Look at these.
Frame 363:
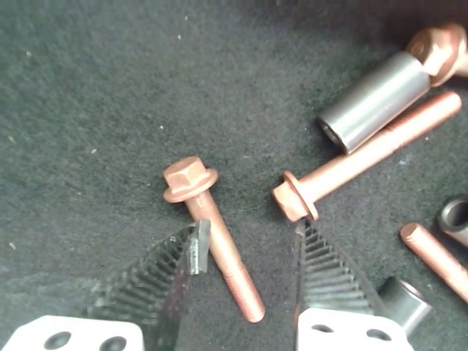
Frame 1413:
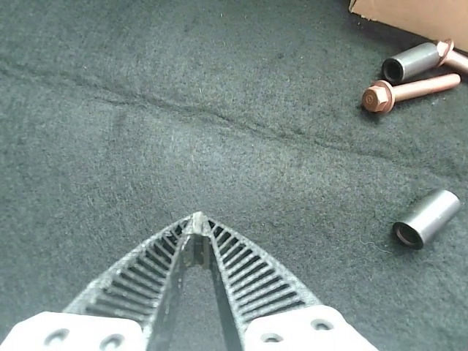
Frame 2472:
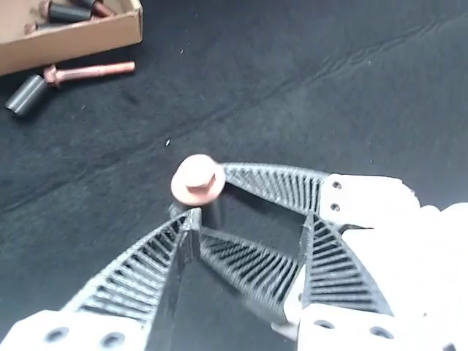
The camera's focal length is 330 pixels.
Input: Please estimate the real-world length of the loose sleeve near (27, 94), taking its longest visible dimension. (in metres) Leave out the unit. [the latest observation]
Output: 0.038
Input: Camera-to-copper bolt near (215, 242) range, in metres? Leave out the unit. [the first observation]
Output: 0.124
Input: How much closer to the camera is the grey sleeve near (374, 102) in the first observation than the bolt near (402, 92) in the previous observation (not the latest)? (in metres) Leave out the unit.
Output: 0.102
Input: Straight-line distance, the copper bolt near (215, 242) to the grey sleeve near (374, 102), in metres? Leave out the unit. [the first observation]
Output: 0.073
